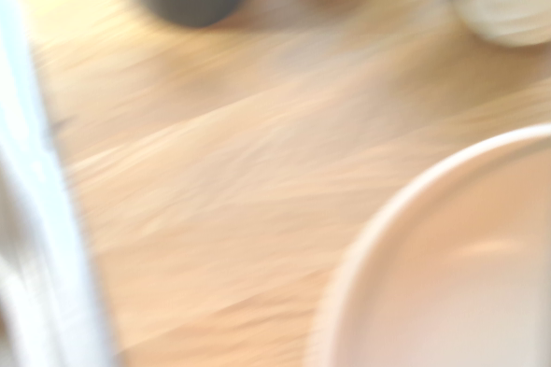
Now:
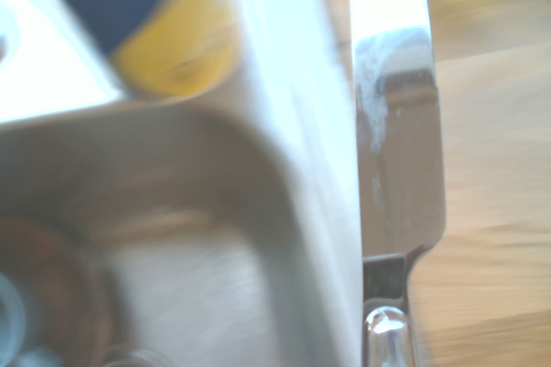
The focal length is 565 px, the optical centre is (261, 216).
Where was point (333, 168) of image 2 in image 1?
[56, 266]
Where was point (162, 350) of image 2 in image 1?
out of view
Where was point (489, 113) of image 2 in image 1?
[216, 177]
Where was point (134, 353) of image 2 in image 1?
out of view
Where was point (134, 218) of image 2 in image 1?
out of view
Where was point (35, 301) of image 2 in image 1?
out of view
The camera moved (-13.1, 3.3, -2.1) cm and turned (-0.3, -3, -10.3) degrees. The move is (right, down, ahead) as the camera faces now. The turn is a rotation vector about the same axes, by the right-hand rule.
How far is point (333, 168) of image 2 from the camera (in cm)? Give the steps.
In image 1: (56, 266)
Lens distortion: small
With the camera's turn undone = (56, 266) rotated by (0.3, 3, 10.3) degrees = (84, 228)
Disparity in x = 84 - 333 = -249 px
Pixels from centre = 84 - 261 = -177 px
Depth = (focal length · move right - pixels from centre · move ahead) / disparity = (565 · (-13.1) - (-177) · (-2.1)) / (-249) = (-7401.5 - 371.7) / (-249) = -7773.2 / (-249) = 31.2 cm
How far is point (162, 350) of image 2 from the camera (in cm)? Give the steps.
In image 1: out of view, so can't triangulate
Depth ≈ 49.5 cm
